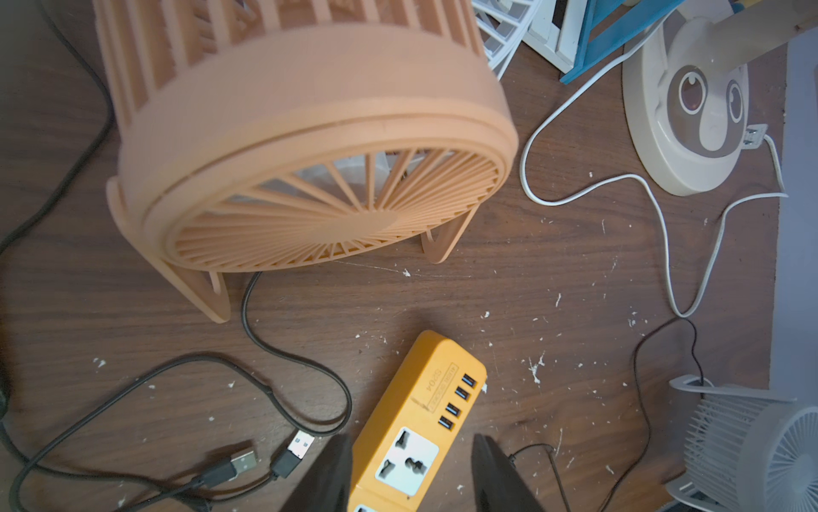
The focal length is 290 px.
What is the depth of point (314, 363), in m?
0.199
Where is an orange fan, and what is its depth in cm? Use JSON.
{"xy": [309, 132], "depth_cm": 6.0}
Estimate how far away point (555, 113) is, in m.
0.261
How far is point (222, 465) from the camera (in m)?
0.170
